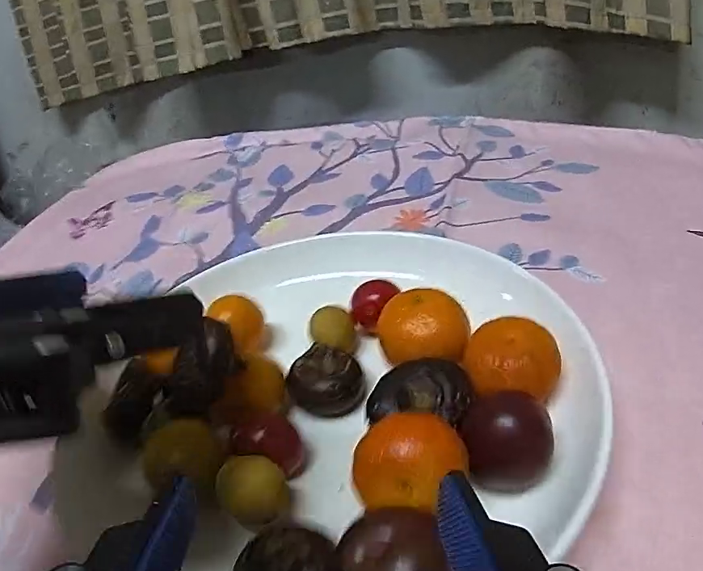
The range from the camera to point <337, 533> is 17.6 centimetres.
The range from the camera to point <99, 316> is 12.0 centimetres.
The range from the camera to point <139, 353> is 13.0 centimetres.
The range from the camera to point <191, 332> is 15.2 centimetres.
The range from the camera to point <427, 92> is 92.4 centimetres.
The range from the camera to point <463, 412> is 18.9 centimetres.
